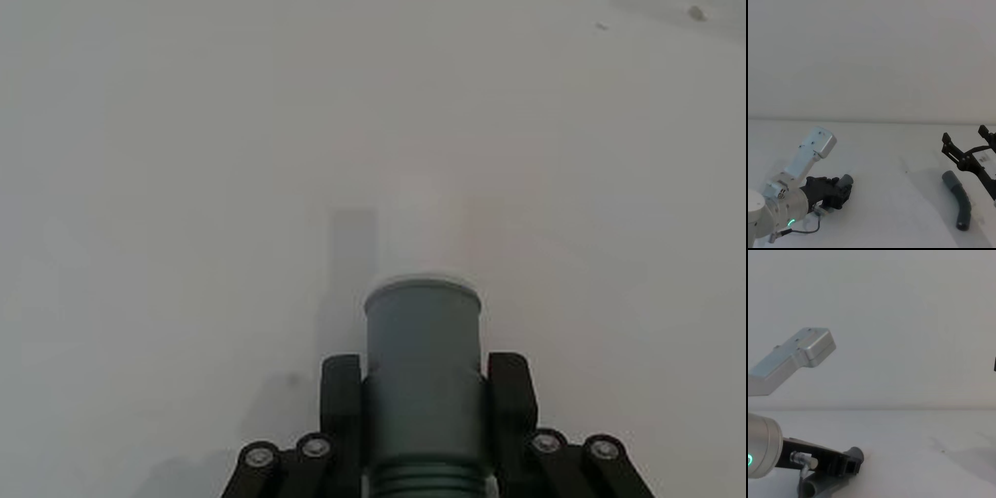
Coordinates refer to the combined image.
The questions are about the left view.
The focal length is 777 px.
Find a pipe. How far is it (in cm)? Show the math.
Pixel: (418, 496)
Edges: (369, 412), (483, 410)
Size in the image = sqrt((483 - 369)^2 + (412 - 410)^2) = 114 px
True size: about 2.3 cm
Depth = focal length * true size / size in the image = 777 * 2.3 / 114 = 15.7 cm
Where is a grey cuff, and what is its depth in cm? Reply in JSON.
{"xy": [418, 337], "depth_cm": 16.0}
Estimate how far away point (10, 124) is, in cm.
21.1
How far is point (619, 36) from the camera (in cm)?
22.5
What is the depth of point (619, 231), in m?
0.19
